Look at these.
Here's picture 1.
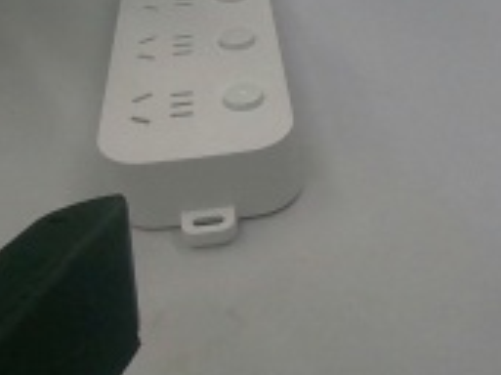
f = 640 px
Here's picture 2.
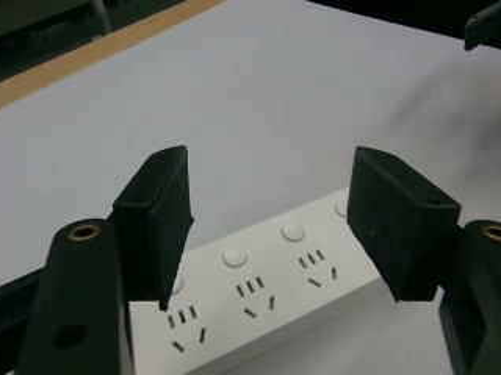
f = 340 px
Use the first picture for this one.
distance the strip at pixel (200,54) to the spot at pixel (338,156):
6.8 cm
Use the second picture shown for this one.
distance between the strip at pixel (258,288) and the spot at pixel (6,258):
19.6 cm
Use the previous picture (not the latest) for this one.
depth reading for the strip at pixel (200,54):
25.7 cm
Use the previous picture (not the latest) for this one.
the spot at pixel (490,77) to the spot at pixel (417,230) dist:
10.7 cm
